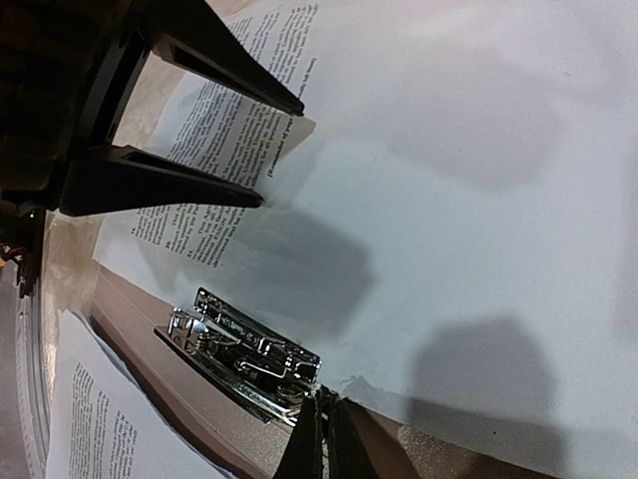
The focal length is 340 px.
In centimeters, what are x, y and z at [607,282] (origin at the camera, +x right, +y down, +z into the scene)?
(8.2, 1.3, 7.3)

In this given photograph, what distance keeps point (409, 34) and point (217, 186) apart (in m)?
0.110

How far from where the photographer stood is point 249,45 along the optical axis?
0.197 metres

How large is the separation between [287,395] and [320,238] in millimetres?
58

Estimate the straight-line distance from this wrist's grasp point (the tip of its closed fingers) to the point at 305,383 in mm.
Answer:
17

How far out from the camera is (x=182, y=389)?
138 millimetres

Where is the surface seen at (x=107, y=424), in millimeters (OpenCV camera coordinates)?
(-125, 109, 151)

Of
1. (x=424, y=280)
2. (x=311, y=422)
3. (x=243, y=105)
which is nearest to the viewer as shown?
(x=311, y=422)

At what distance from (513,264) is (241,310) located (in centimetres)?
10.1

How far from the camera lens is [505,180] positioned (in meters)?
0.097

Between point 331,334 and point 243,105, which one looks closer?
point 331,334

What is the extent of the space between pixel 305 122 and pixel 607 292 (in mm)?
134

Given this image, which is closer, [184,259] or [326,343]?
[326,343]

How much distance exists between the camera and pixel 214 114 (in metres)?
0.188

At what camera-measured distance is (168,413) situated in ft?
0.452

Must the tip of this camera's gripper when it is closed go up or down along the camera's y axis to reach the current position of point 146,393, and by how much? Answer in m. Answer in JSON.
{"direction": "down", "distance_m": 0.028}

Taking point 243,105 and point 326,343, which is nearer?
point 326,343

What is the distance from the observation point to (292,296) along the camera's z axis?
12.3cm

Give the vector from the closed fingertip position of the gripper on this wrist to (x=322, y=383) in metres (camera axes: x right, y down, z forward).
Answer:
(-0.001, -0.004, 0.014)

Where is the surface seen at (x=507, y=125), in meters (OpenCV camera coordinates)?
(0.065, -0.039, 0.101)

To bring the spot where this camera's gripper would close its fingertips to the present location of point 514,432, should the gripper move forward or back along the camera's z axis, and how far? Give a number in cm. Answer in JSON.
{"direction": "back", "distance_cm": 1.9}

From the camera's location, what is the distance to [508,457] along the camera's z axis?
72 millimetres

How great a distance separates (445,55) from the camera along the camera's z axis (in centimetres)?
12.2

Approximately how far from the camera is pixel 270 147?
15.3cm

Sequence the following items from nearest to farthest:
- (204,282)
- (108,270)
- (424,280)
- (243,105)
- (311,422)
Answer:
(311,422) → (424,280) → (204,282) → (243,105) → (108,270)

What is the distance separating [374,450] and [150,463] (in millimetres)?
119

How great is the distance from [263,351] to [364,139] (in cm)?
8.9
